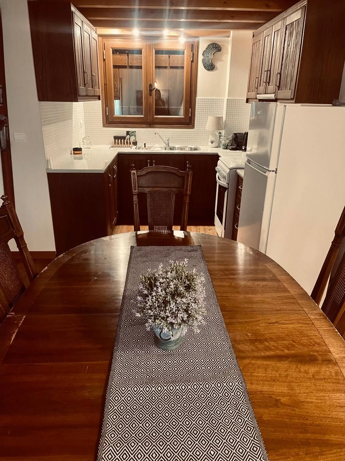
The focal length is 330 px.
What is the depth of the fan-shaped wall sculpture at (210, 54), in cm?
452.0
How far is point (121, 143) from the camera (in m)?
4.738
